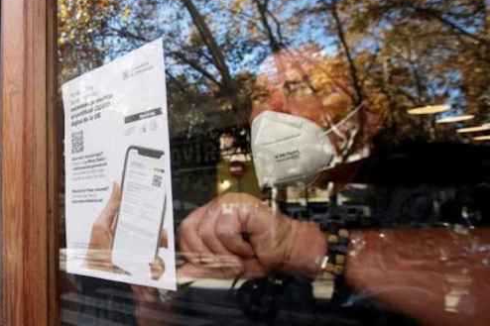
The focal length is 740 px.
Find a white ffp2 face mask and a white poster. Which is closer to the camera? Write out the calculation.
White ffp2 face mask: pixel (288, 149), depth: about 96.3 cm
White poster: pixel (120, 172), depth: about 86.7 cm
Depths: 86.7 < 96.3
Answer: white poster
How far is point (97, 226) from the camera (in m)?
0.89
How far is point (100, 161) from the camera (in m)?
0.89
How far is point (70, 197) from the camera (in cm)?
90.9
